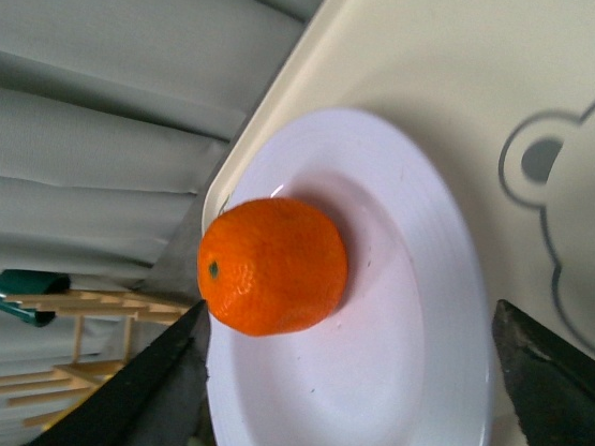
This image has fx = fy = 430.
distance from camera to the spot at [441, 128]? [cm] 20.8
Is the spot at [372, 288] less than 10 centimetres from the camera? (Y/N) N
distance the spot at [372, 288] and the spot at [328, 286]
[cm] 2.3
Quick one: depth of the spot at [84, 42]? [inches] 11.2
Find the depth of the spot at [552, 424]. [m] 0.080
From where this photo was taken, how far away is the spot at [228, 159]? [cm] 36.9
